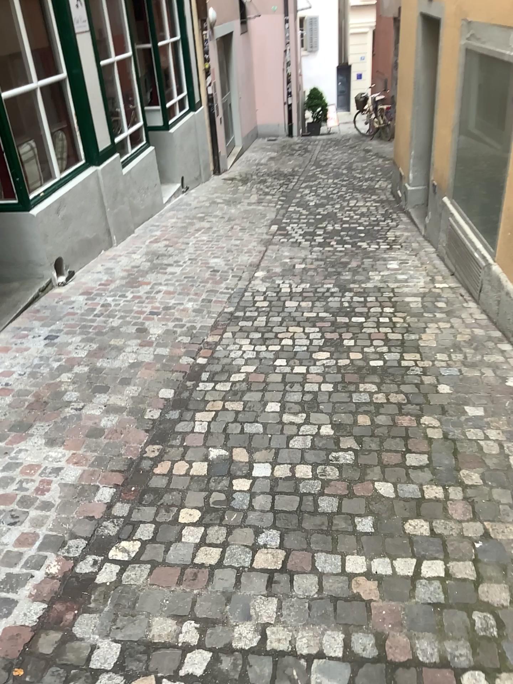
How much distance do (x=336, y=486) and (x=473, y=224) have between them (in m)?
2.73

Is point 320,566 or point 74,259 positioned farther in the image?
point 74,259

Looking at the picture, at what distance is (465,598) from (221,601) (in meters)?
0.78

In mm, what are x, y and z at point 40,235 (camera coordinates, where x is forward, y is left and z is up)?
(4637, 1758, 812)

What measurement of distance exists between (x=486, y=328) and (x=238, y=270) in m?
2.07

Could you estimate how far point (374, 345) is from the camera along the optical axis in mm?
3553

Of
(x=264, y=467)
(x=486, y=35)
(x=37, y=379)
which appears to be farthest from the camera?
(x=486, y=35)

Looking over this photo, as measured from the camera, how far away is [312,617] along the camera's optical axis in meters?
1.80

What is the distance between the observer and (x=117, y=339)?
372cm

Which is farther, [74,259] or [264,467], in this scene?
[74,259]

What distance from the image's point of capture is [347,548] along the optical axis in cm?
204

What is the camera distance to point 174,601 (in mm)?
1885

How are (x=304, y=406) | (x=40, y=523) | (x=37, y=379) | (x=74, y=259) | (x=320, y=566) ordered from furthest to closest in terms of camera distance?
(x=74, y=259)
(x=37, y=379)
(x=304, y=406)
(x=40, y=523)
(x=320, y=566)

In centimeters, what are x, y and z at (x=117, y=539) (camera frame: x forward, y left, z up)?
(214, 52, -77)

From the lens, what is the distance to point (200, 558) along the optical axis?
204 cm

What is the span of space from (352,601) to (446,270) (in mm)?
3358

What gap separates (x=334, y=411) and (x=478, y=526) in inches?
37.3

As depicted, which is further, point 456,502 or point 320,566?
point 456,502

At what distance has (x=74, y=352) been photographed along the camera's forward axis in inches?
140

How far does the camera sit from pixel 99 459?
260cm

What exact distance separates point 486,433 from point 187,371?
1.66 m

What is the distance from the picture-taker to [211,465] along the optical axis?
255 cm

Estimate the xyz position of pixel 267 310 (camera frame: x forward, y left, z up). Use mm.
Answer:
(4137, -86, 179)
